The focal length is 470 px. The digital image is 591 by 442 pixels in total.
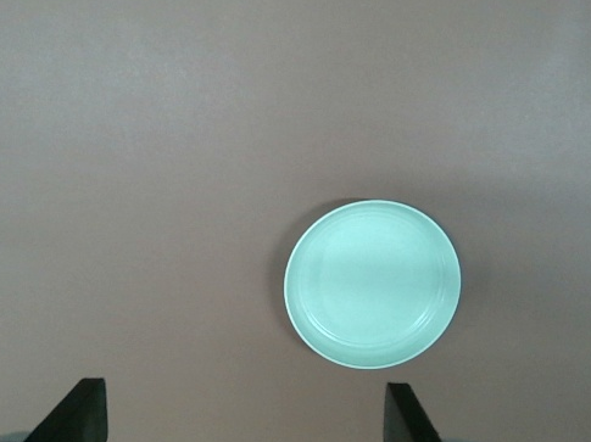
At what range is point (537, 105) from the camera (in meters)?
0.533

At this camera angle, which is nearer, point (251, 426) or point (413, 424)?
point (413, 424)

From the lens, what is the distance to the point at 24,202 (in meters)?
0.527

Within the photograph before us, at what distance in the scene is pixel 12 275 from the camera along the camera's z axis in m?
0.542

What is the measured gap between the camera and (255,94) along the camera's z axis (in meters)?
0.517

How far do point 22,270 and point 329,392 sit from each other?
0.399 meters

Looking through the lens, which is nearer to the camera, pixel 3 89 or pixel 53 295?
pixel 3 89

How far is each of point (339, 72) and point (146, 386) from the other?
43.8 centimetres

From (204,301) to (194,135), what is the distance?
0.636 ft

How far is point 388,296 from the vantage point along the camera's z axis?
1.841 feet

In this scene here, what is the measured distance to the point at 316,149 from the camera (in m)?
0.531

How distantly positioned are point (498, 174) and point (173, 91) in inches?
14.83

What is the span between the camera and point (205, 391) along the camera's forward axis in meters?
0.579

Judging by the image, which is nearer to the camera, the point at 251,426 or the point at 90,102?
the point at 90,102

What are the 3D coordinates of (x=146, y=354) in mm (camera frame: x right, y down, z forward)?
(-182, 164, 567)

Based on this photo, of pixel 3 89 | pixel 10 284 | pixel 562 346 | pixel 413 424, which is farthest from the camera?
pixel 562 346

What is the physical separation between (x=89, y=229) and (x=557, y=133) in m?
0.543

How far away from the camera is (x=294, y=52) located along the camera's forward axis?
0.512 metres

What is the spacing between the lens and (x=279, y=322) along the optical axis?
56.6cm

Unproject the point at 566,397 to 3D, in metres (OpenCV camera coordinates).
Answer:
(0.340, 0.223, 0.601)

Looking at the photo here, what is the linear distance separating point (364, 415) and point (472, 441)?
14.4 centimetres

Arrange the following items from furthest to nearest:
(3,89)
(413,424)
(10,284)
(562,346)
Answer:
(562,346), (10,284), (3,89), (413,424)

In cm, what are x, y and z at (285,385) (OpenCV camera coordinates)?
(-1.2, 20.4, 58.2)
